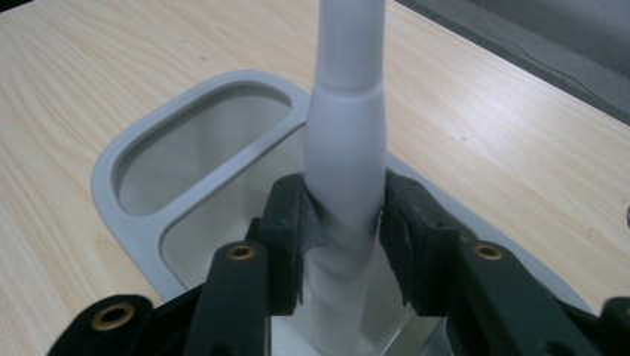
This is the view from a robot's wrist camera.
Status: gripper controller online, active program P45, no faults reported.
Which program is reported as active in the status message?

The active program is reported as P45.

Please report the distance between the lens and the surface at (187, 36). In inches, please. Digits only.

12.0

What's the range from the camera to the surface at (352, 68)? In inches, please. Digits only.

2.8

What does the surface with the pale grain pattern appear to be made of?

It appears to be made of light-coloured wood or a wood-effect laminate.

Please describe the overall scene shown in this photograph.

Two black gripper fingers hold a pale, smooth, upright cylindrical object in the centre of the view. Behind it, a light grey container with rounded openings rests on a surface with a light wood-grain pattern. A dark grey area is visible in the upper right corner.

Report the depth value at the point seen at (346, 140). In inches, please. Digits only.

3.0

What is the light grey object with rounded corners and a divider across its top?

It appears to be a divided container or holder with open compartments.

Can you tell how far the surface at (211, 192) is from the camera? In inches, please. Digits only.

4.0

